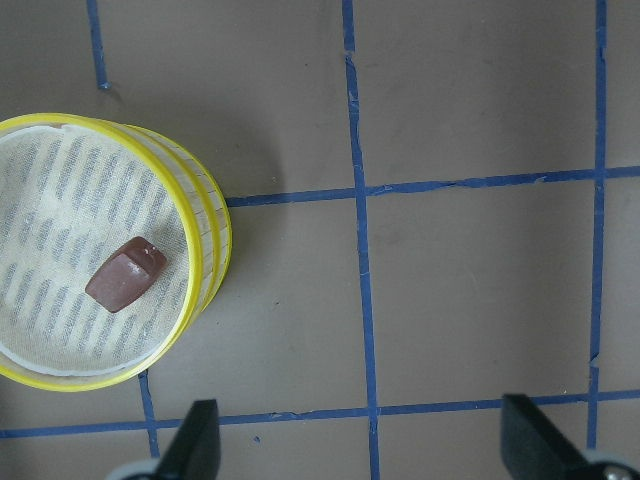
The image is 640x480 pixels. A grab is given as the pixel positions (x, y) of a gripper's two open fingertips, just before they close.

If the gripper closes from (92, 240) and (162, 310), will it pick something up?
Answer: Yes

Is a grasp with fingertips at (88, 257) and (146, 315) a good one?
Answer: Yes

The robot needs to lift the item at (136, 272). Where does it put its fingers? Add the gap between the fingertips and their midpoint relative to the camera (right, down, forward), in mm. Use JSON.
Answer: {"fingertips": [[102, 248], [157, 298]], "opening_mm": 62, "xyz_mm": [-162, 28, 393]}

